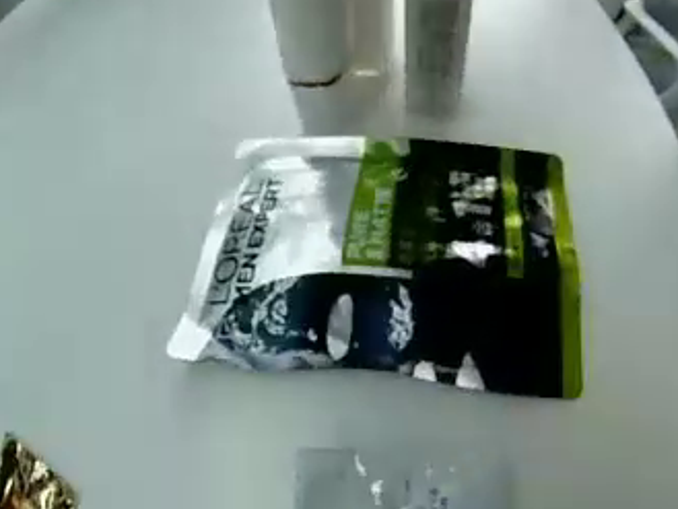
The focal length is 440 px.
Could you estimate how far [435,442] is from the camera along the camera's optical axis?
135mm

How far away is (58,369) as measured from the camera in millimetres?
171

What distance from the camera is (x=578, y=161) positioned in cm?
19.5

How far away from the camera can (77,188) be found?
0.771 feet

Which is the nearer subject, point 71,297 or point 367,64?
point 71,297

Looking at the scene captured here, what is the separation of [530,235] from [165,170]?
0.186 metres

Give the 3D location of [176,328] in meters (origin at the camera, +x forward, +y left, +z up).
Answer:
(0.170, 0.068, -0.028)

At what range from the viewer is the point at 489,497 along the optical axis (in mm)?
106

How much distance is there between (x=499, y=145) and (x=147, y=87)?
24.0 cm

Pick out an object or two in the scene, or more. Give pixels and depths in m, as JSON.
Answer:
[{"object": "tabletop", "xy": [54, 205], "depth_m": 0.233}]

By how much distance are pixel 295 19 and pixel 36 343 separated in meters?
0.191

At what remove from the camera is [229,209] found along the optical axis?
0.200 m

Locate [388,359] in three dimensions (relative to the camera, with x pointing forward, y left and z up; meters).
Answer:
(0.150, -0.017, -0.037)

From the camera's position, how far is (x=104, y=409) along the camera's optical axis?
0.157m

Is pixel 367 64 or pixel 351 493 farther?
pixel 367 64

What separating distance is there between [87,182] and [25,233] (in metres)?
0.052

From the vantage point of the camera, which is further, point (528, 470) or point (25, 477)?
point (25, 477)

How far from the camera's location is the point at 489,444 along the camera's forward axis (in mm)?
131
